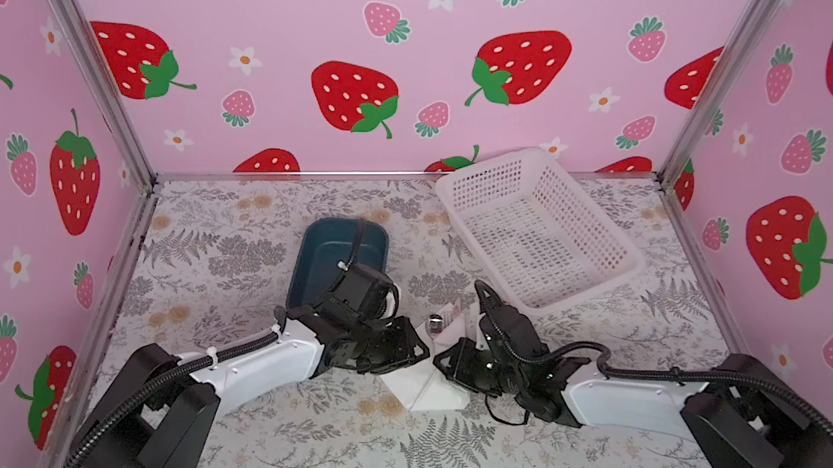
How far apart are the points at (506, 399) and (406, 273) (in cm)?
30.5
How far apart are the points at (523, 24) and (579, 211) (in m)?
0.37
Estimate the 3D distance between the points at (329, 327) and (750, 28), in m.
0.92
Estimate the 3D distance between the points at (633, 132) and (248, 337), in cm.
98.3
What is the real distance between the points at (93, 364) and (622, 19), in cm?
114.7
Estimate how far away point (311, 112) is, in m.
1.16
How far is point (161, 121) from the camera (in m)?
1.16
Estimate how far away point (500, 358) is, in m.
0.74
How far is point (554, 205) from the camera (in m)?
1.14
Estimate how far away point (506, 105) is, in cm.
114.7
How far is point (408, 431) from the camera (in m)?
0.88
